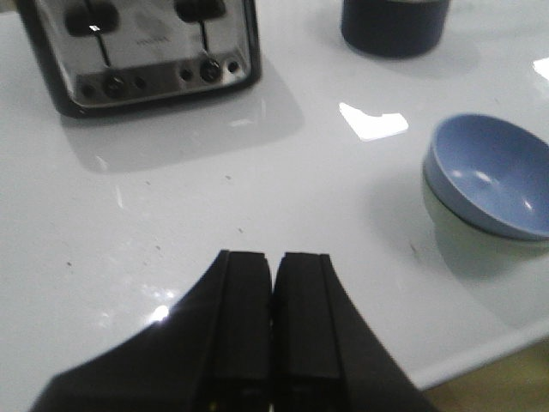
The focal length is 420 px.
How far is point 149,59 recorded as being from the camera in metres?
0.497

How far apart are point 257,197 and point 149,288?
0.141 m

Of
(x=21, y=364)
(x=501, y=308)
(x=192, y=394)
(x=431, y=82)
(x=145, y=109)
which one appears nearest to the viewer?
(x=192, y=394)

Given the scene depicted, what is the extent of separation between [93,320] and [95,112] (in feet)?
0.872

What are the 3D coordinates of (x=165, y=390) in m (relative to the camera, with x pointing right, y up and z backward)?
(-0.016, -0.029, -0.061)

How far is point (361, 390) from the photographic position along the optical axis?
0.067 meters

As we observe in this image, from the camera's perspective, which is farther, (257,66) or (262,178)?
(257,66)

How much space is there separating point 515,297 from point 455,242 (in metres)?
0.066

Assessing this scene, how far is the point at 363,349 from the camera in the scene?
0.077 m

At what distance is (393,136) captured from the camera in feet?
1.685

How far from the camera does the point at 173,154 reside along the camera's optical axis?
0.488 metres

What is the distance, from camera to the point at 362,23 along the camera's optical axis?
2.082ft

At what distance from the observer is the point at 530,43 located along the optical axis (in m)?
0.682

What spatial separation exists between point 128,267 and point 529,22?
0.762 metres

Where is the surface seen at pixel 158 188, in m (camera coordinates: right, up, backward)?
(-0.124, -0.002, -0.448)

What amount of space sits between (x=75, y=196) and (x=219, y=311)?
399mm

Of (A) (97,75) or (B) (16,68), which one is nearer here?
(A) (97,75)

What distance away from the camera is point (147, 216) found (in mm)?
420

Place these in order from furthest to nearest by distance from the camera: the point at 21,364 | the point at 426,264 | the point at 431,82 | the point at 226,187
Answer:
the point at 431,82
the point at 226,187
the point at 426,264
the point at 21,364

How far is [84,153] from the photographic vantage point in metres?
0.485

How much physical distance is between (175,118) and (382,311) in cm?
34.6

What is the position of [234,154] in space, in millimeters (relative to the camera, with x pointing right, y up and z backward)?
(-48, 38, -491)

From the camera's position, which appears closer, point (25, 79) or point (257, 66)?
point (257, 66)
